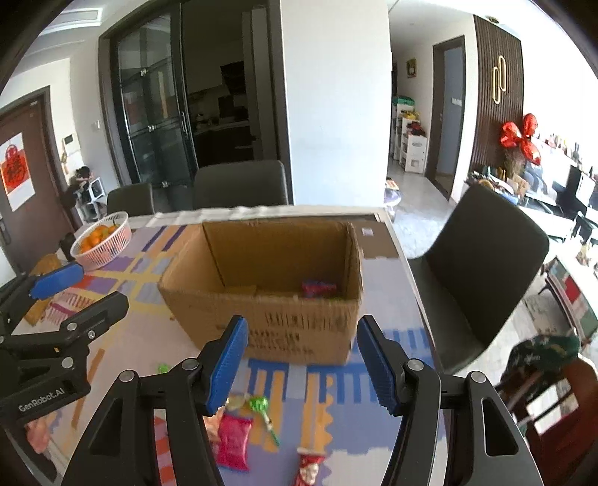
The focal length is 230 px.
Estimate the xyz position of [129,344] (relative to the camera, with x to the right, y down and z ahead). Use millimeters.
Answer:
(-331, 167, 325)

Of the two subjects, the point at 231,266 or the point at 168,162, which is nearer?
the point at 231,266

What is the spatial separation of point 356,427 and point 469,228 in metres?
0.65

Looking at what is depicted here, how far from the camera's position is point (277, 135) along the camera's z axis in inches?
51.01

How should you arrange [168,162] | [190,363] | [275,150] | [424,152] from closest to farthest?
[190,363]
[275,150]
[168,162]
[424,152]

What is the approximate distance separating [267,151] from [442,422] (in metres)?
1.64

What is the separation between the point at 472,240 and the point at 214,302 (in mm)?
713

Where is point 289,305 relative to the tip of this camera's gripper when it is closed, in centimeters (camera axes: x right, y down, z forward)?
(-1.3, 0.9, 8.3)

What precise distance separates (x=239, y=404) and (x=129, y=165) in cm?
215.5

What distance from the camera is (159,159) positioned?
1503 mm

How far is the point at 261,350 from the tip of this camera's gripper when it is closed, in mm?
188

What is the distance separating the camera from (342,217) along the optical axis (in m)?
0.64

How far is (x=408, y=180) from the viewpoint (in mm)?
2939

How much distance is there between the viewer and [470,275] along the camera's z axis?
570 millimetres

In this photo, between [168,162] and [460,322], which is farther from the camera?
[168,162]

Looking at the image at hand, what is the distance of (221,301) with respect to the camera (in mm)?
222

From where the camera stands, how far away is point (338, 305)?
20.7 centimetres

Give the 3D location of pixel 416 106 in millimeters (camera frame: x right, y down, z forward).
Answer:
(1879, -2482, 2843)

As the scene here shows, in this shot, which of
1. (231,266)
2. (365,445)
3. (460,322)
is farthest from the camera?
(460,322)

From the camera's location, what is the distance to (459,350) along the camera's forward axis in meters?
0.51

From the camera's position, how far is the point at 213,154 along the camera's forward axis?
3187 mm

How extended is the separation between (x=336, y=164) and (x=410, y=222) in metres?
1.12

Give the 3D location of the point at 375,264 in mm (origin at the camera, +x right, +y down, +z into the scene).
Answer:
(155, 15, 473)

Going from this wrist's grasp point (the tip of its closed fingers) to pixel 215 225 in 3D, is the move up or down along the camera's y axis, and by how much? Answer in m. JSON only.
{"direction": "up", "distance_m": 0.086}

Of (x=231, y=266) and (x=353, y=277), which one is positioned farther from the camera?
(x=231, y=266)

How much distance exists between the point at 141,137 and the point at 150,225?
1359 millimetres

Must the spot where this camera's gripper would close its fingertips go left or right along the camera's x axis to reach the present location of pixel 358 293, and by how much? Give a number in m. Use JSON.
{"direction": "right", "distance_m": 0.053}
